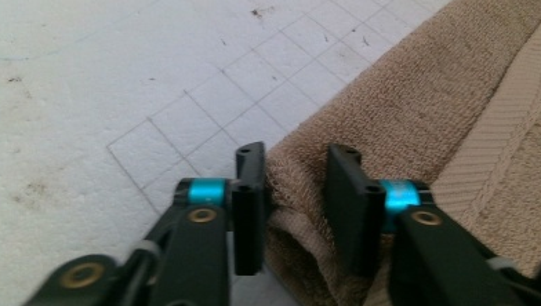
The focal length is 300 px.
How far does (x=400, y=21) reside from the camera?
165mm

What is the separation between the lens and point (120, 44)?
0.140m

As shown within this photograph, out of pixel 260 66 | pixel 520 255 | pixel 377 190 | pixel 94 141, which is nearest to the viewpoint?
pixel 377 190

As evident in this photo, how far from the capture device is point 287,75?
0.141 m

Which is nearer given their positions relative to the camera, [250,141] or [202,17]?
[250,141]

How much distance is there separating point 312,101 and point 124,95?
8.1 centimetres

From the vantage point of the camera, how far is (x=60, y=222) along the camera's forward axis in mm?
102

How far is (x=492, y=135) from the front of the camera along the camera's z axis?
0.133 meters

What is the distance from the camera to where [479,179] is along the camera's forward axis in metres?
0.116

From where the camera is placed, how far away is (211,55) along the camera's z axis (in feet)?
0.465

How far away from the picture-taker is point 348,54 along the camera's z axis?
15.0 centimetres

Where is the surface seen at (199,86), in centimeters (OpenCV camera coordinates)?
(-3.2, -3.0, 13.3)

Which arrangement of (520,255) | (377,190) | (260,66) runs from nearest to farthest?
(377,190) < (520,255) < (260,66)

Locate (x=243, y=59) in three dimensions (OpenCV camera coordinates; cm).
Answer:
(-1.3, -4.4, 14.2)

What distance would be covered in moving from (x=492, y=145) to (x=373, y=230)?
0.297ft

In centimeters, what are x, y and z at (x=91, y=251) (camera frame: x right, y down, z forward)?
(-6.0, 3.3, 9.9)

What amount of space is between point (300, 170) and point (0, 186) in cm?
10.7

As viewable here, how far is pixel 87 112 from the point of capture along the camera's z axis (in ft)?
0.401

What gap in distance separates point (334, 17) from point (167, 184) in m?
0.123

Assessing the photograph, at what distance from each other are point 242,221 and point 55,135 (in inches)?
3.62

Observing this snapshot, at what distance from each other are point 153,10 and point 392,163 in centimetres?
13.6

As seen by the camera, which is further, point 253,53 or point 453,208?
point 253,53
